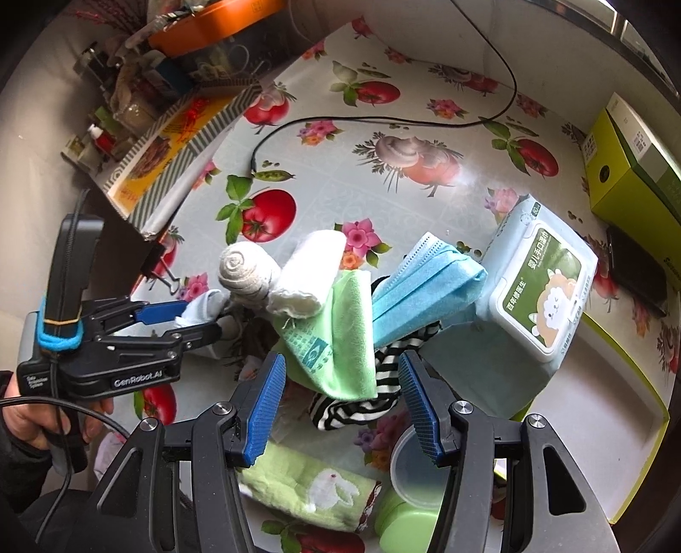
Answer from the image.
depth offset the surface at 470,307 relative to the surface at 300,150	-0.14 meters.
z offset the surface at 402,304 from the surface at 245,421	0.07 meters.
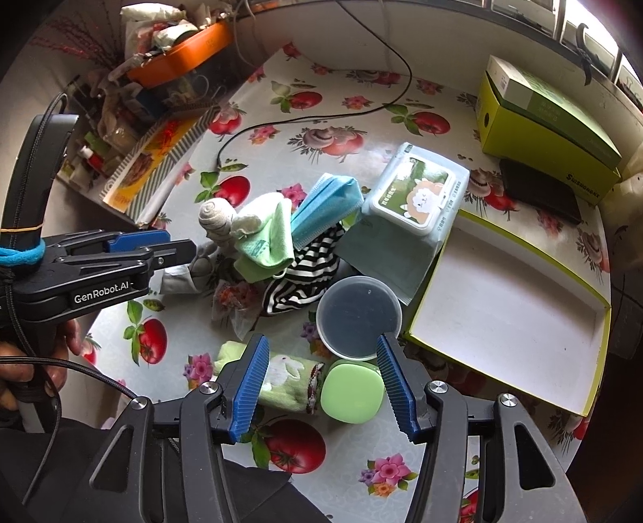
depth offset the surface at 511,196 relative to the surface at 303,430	0.06 meters.
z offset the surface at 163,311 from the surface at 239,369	0.22 meters.
